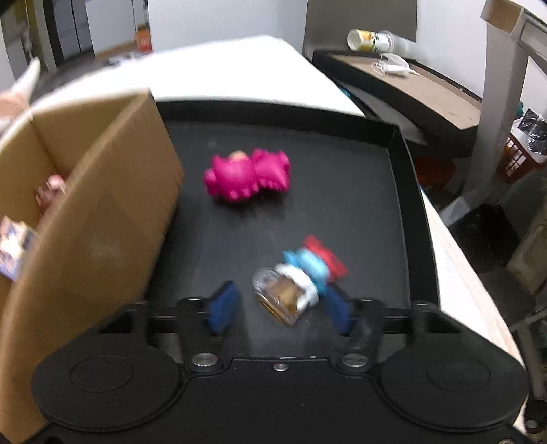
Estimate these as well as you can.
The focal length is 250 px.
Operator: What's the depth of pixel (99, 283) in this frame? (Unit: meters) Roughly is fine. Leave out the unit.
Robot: 0.10
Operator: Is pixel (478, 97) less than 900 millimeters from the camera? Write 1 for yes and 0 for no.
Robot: 1
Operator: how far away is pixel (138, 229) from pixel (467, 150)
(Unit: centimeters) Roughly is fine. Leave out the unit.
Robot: 44
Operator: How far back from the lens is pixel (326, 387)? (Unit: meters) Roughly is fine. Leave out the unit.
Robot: 0.05
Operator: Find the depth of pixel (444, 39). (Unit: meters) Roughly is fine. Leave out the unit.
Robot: 0.49
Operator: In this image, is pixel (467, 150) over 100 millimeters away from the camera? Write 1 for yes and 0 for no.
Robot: 1
